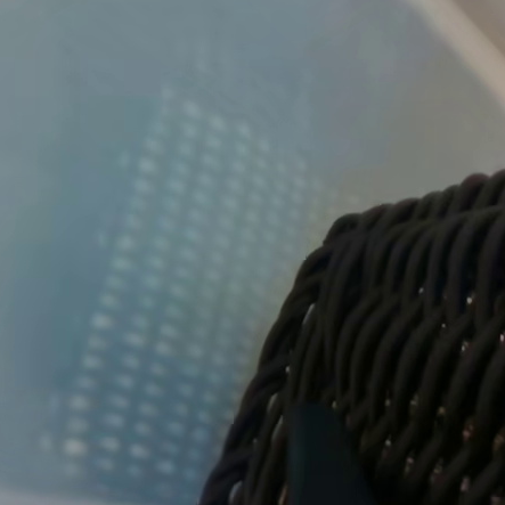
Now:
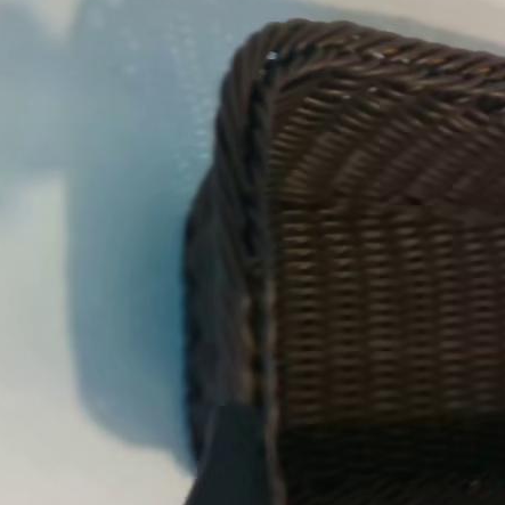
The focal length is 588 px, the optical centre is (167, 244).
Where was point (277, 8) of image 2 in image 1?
[403, 141]
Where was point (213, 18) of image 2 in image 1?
[345, 132]
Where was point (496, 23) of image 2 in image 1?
out of view
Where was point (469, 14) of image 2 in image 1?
out of view
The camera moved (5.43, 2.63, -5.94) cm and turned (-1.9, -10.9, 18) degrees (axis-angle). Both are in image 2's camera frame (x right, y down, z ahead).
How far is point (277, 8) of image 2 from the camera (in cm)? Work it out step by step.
In image 1: (403, 141)
Lens distortion: small
Without the rotation = (403, 141) rotated by (1.9, 10.9, -18) degrees = (493, 16)
Parallax in x = 493 - 277 = 216 px
Pixels from centre = 493 - 167 = 326 px
Depth = (focal length · move right - pixels from centre · move ahead) / parallax = (588 · 5.43 - 326 · (-5.94)) / 216 = (3192.84 - (-1936.44)) / 216 = 5129.28 / 216 = 23.7 cm
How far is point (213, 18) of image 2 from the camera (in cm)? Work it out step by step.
In image 1: (345, 132)
Lens distortion: small
Without the rotation = (345, 132) rotated by (1.9, 10.9, -18) degrees = (424, 31)
Parallax in x = 424 - 213 = 211 px
Pixels from centre = 424 - 167 = 257 px
Depth = (focal length · move right - pixels from centre · move ahead) / parallax = (588 · 5.43 - 257 · (-5.94)) / 211 = (3192.84 - (-1526.58)) / 211 = 4719.42 / 211 = 22.4 cm
